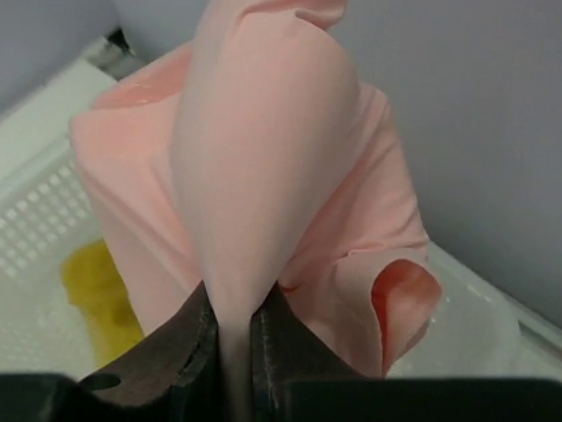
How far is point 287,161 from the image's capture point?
11.8 cm

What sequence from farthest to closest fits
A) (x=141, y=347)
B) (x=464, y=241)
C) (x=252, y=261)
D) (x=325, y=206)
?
1. (x=464, y=241)
2. (x=325, y=206)
3. (x=252, y=261)
4. (x=141, y=347)

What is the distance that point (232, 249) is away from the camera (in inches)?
4.51

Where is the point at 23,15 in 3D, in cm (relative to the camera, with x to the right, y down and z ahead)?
(-26.0, -19.7, 52.0)

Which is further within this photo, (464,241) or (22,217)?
(464,241)

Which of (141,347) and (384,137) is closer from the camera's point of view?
(141,347)

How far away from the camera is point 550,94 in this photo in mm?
299

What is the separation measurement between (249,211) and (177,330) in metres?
0.031

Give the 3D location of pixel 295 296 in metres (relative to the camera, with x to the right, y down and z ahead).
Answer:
(0.004, 0.023, 0.144)

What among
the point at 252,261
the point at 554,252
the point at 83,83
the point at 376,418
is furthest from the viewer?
the point at 83,83

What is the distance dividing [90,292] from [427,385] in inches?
14.90

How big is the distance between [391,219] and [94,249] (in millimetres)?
327

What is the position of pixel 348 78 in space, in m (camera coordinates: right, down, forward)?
(0.016, -0.032, 0.128)

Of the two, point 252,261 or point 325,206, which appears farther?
point 325,206

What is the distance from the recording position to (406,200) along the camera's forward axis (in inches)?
5.95

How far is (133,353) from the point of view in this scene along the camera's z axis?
0.088 meters

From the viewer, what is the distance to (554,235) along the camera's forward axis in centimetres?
37.7

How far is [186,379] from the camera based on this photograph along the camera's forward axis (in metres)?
0.074

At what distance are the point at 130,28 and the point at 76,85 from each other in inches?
3.60

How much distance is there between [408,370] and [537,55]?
0.229 metres

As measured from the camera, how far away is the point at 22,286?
41.7cm

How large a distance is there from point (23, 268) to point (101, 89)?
264mm

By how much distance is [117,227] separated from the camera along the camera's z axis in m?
0.155
